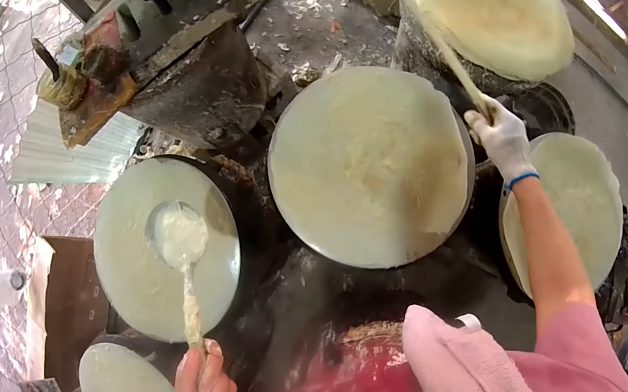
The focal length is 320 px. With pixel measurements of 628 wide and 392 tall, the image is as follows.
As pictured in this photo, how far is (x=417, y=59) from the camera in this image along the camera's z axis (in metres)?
0.756

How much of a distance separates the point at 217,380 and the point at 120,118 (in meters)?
1.160

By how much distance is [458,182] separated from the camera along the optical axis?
1.833 ft

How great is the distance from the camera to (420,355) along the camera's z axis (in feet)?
0.919

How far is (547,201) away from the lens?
364 mm

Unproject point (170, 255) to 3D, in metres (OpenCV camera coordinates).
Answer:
(-0.195, 0.075, 0.399)

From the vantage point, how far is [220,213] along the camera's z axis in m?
0.586

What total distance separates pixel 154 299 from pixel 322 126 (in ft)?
1.593

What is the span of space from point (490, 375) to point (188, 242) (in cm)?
37.6

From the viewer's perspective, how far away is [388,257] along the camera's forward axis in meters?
0.559

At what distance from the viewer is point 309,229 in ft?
1.886

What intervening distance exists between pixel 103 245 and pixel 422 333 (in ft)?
2.225

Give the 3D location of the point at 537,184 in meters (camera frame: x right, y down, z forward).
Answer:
(0.318, -0.029, 0.383)

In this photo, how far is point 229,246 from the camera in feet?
1.912

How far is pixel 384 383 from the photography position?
267 mm

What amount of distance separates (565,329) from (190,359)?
42.9 centimetres

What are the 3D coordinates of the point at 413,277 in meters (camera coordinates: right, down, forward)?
(0.416, 0.333, 1.267)
